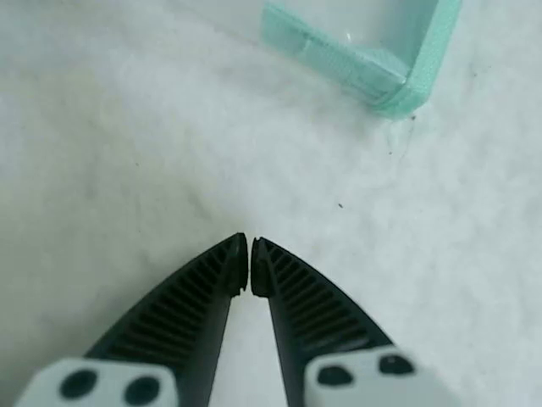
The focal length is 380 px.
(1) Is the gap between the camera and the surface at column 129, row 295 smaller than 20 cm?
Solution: Yes.
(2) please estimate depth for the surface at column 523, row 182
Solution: ~0.200 m.
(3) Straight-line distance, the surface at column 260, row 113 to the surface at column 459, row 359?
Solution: ~0.151 m.
